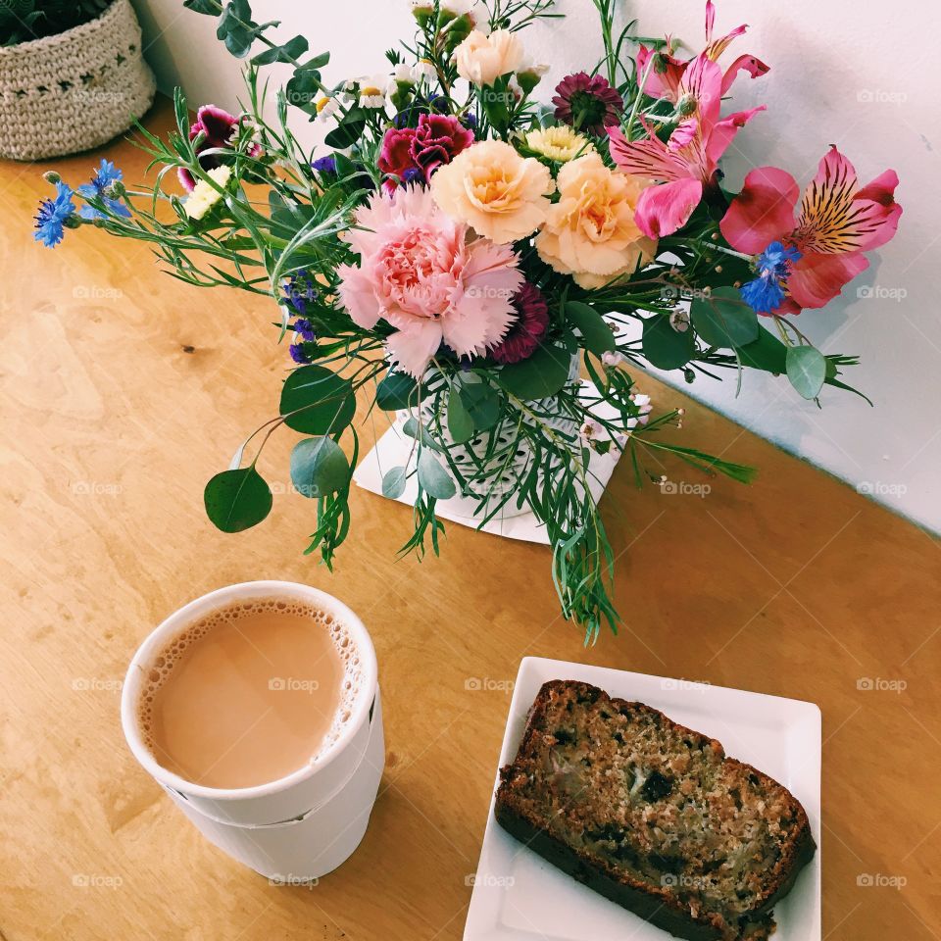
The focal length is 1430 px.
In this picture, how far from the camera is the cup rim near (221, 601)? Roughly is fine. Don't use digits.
fifty-five centimetres
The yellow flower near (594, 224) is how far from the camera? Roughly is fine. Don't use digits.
fifty-three centimetres
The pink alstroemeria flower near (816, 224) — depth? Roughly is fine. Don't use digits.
fifty-five centimetres
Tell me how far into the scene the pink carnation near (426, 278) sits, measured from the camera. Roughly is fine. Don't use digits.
fifty-two centimetres
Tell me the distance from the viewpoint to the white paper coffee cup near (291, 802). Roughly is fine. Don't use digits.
fifty-one centimetres
